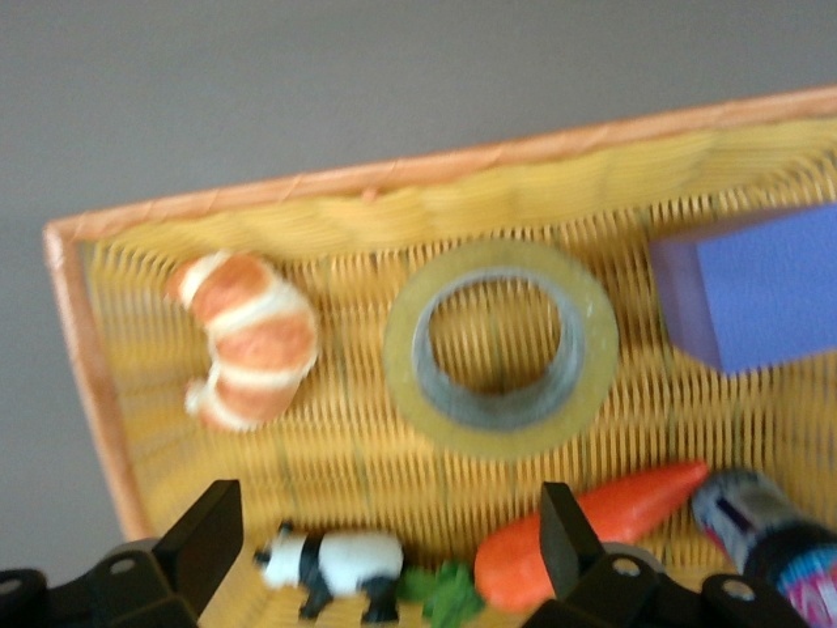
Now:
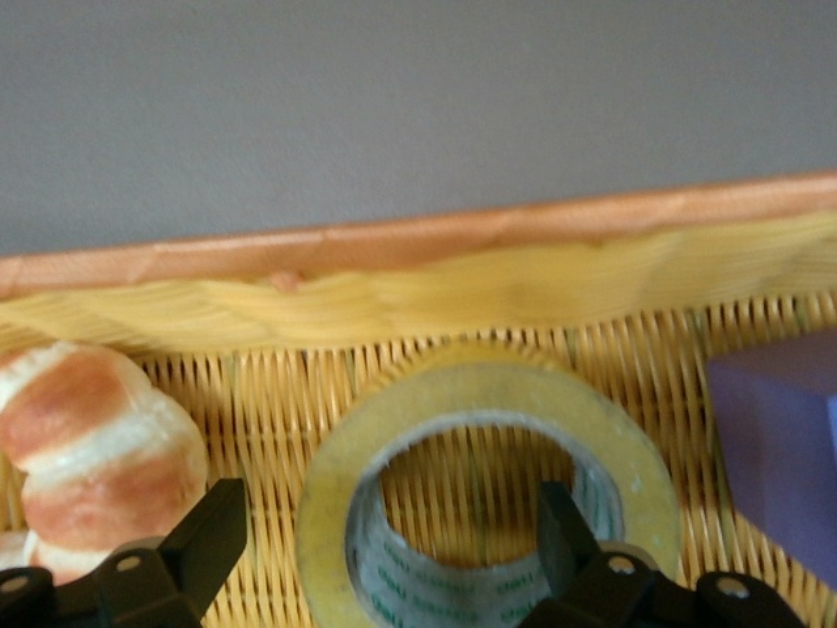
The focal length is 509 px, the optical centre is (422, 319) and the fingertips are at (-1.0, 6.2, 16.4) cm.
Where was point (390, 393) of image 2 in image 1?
[434, 264]
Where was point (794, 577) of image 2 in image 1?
[712, 390]
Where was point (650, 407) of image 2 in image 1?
[612, 278]
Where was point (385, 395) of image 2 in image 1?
[433, 266]
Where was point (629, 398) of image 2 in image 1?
[597, 272]
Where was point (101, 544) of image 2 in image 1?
[265, 366]
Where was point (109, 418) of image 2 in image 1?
[262, 291]
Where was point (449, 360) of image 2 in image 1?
[472, 246]
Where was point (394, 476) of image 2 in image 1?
[438, 330]
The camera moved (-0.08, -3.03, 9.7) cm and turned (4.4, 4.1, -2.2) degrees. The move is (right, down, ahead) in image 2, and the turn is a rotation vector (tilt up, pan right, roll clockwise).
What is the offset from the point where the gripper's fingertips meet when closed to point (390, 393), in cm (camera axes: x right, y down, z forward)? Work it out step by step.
In image 1: (434, 264)
Lens distortion: small
Corrected for the turn = (434, 264) rotated by (-4.4, -4.1, 2.2) degrees = (399, 303)
Shift in y = 303 - 393 = -90 px
Pixels from centre = 303 - 319 = -16 px
Depth = (focal length · move down - pixels from centre · move ahead) / shift = (509 · (-3.03) - (-16) · 9.7) / (-90) = (-1542.27 - (-155.2)) / (-90) = -1387.07 / (-90) = 15.4 cm
Right of the camera = (x - centre x) · depth / focal length = (390 - 422) · 15.4 / 509 = -1.0 cm
Down from the camera = (y - centre y) · depth / focal length = (393 - 319) · 15.4 / 509 = 2.2 cm
From the fingertips = (right, down, depth) - fingertips = (-1.0, 2.2, 15.4) - (-1.0, 6.2, 16.4) = (0.0, -4.0, -1.0) cm
Between the fingers? no
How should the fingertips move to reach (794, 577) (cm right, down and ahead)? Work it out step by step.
In image 1: (712, 390)
Lens distortion: small
Corrected for the turn = (712, 390) rotated by (-4.4, -4.1, 2.2) degrees = (666, 437)
Shift in y = 437 - 577 = -140 px
Pixels from centre = 437 - 319 = 118 px
Depth = (focal length · move down - pixels from centre · move ahead) / shift = (509 · (-3.03) - 118 · 9.7) / (-140) = (-1542.27 - 1144.6) / (-140) = -2686.87 / (-140) = 19.2 cm
Right of the camera ≈ 14.2 cm
Down from the camera ≈ 9.9 cm
From the fingertips = (right, down, depth) - fingertips = (14.2, 9.9, 19.2) - (-1.0, 6.2, 16.4) = (15.2, 3.7, 2.8) cm
Between the fingers? no
